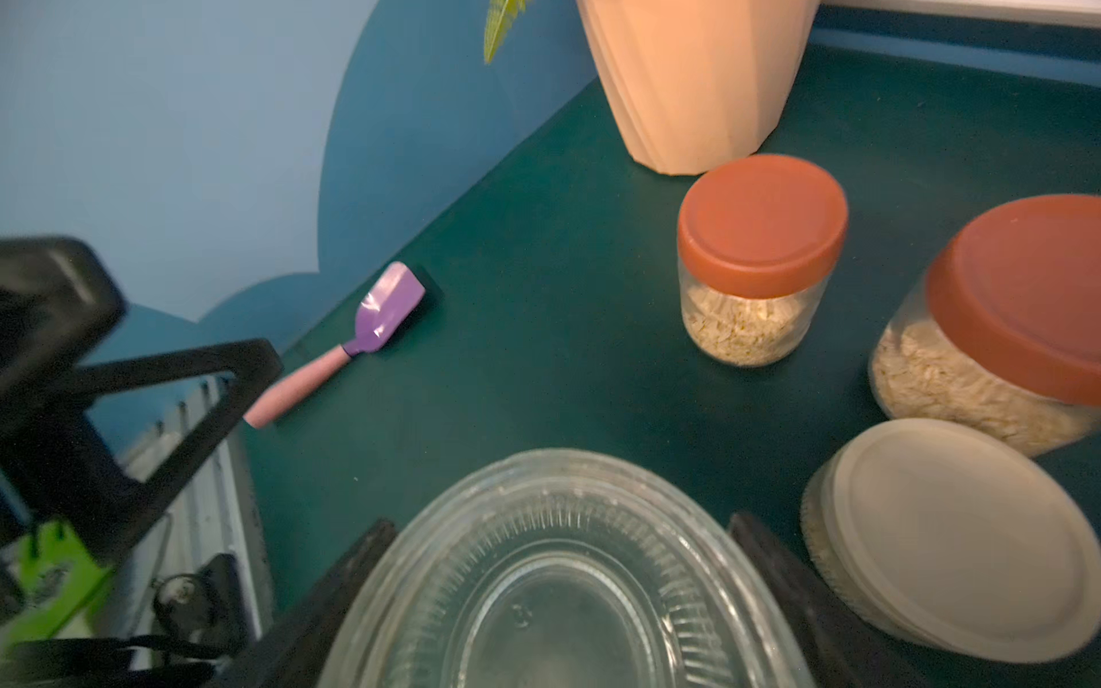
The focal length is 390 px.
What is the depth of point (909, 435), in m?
0.170
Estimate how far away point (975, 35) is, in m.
0.324
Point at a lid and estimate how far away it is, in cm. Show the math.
Location: (762, 225)
Opposite edges: (762, 154), (762, 297)
Apparent size = 297 − 154 = 143 px
Actual size ≈ 8.0 cm
Distance from the camera = focal length × actual size ÷ apparent size = 390 × 8.0 ÷ 143 = 21.8 cm
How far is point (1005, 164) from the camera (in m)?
0.294
